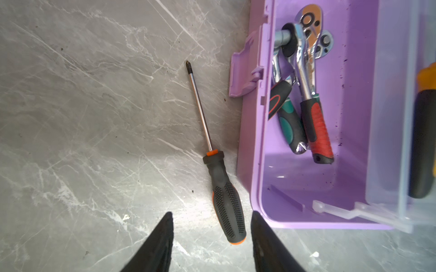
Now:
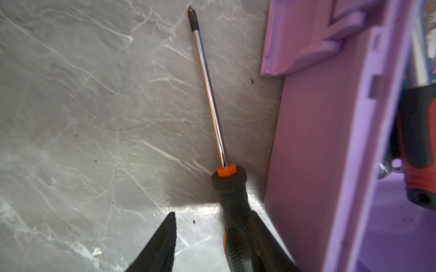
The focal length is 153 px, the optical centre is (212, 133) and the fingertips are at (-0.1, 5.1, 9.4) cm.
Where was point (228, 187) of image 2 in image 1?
[212, 160]
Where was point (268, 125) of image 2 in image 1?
[236, 125]
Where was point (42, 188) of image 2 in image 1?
[91, 172]
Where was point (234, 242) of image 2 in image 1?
[219, 195]
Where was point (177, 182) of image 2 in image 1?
[181, 164]
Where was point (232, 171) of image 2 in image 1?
[215, 152]
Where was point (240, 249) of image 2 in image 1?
[221, 197]
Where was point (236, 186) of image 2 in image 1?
[217, 159]
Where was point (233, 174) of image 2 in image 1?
[215, 153]
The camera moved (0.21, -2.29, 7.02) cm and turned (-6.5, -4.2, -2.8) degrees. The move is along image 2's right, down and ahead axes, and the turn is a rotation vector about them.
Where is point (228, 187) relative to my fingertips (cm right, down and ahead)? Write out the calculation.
Same point in image 1: (212, 160)
Lens distortion: small
Without the rotation = (212, 160) rotated by (6.5, 4.2, 2.8) degrees = (222, 143)
Shift in y = 143 - 187 = -44 px
Pixels from centre = 143 - 133 = 10 px
Depth = (focal length * move down - pixels from centre * move ahead) / shift = (153 * (-2.29) - 10 * 7.02) / (-44) = (-350.37 - 70.2) / (-44) = -420.57 / (-44) = 9.6 cm
Right of the camera ≈ 1.0 cm
Down from the camera ≈ 3.2 cm
Offset = (right, down, depth) - fingertips = (1.0, 3.2, 9.6) - (-0.1, 5.1, 9.4) = (1.1, -1.9, 0.2) cm
Between the fingers? maybe
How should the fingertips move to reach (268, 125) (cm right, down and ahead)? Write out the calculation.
Same point in image 1: (236, 125)
Lens distortion: small
Without the rotation = (236, 125) rotated by (6.5, 4.2, 2.8) degrees = (249, 109)
Shift in x = 249 - 268 = -19 px
Pixels from centre = 249 - 212 = 37 px
Depth = (focal length * move right - pixels from centre * move ahead) / shift = (153 * 0.21 - 37 * 7.02) / (-19) = (32.13 - 259.74) / (-19) = -227.61 / (-19) = 12.0 cm
Right of the camera = (x - centre x) * depth / focal length = (268 - 212) * 12.0 / 153 = 4.4 cm
Down from the camera = (y - centre y) * depth / focal length = (125 - 133) * 12.0 / 153 = -0.6 cm
Offset = (right, down, depth) - fingertips = (4.4, -0.6, 12.0) - (-0.1, 5.1, 9.4) = (4.5, -5.7, 2.6) cm
Between the fingers? no
